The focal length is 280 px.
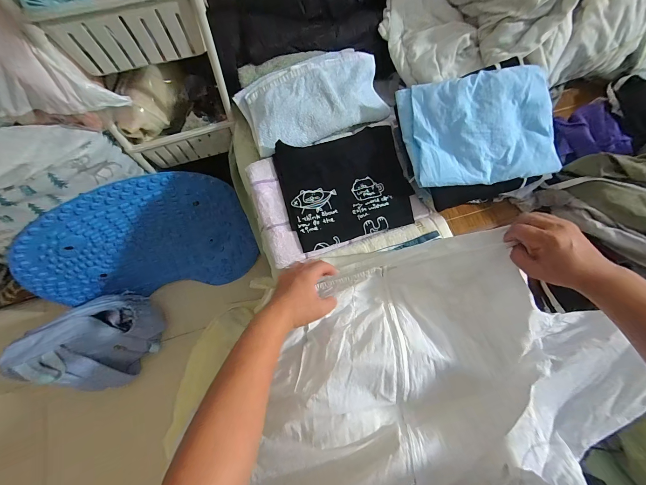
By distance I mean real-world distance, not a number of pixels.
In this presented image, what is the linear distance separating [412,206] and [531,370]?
0.333 meters

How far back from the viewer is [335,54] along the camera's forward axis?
24.61 inches

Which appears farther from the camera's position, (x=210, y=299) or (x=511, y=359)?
(x=210, y=299)

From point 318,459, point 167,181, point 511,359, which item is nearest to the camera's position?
point 318,459

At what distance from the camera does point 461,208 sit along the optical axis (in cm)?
62.4

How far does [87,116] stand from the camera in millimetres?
548

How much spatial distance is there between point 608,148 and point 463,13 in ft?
1.335

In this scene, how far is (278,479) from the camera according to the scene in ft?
1.192

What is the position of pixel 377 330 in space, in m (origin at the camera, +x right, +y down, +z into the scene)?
(0.081, 0.132, 0.413)

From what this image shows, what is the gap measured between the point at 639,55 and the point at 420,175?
0.613m

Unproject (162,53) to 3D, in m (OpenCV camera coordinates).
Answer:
(-0.296, -0.348, 0.510)

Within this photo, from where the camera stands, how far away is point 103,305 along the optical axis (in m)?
0.766

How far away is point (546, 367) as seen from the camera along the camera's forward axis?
396mm

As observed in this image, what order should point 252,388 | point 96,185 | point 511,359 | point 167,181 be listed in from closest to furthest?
point 252,388, point 511,359, point 96,185, point 167,181

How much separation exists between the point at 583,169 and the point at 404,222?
1.111 ft

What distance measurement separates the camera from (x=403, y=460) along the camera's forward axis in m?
0.324

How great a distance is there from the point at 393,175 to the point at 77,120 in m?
0.635

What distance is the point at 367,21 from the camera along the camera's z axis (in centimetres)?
63.5

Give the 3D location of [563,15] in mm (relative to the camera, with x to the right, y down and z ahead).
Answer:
(457, -431, 525)

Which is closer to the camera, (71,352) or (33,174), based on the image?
(33,174)

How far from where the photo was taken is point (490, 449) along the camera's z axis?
35.0 centimetres

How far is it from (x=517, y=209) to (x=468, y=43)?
0.379m

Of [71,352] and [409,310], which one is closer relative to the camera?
[409,310]
